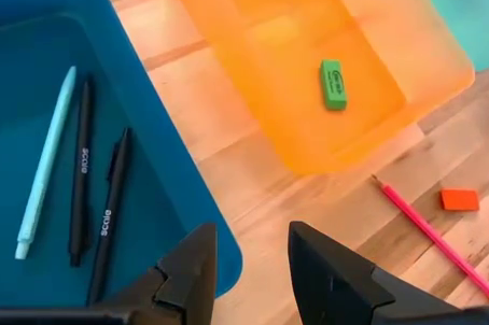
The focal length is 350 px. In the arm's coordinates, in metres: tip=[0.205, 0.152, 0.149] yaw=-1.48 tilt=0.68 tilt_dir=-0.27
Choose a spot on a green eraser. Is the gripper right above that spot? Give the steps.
Green eraser: at (335, 84)
Spot straight below the gripper: (180, 261)
Offset right in the picture ≈ 0.142 m
Offset up in the picture ≈ 0.167 m
Picture right, in the arm's axes = (cos(yaw), sin(yaw)) = (cos(-1.48), sin(-1.48)) = (0.091, -0.996)
Picture up, in the arm's axes = (-sin(yaw), cos(yaw)) = (0.996, 0.091)
Move = offset right * picture right + offset up * picture up = 0.142 * (0.091, -0.996) + 0.167 * (0.996, 0.091) = (0.179, -0.126) m
New position = tip + move = (0.205, 0.152) + (0.179, -0.126) = (0.384, 0.026) m
Distance to move = sqrt(0.179^2 + (-0.126)^2) = 0.219 m
Lined up (within 0.02 m)? 0.219 >= 0.02, so no
